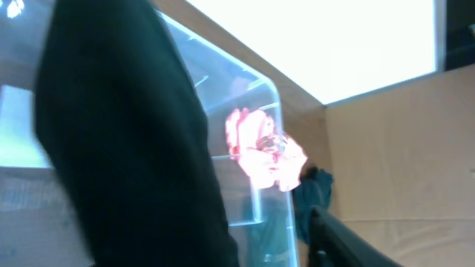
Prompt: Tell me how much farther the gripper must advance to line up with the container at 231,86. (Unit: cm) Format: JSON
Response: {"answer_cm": 24.0}

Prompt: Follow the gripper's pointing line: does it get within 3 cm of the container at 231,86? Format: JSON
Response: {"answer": true}

